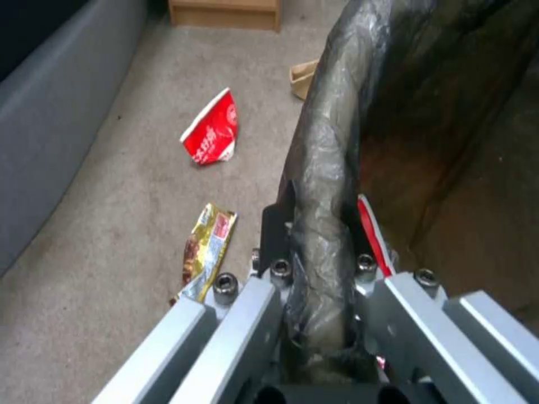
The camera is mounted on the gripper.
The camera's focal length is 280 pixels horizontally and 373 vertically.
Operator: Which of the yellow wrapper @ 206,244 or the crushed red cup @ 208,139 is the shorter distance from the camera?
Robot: the yellow wrapper
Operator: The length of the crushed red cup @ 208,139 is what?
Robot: about 14.6 cm
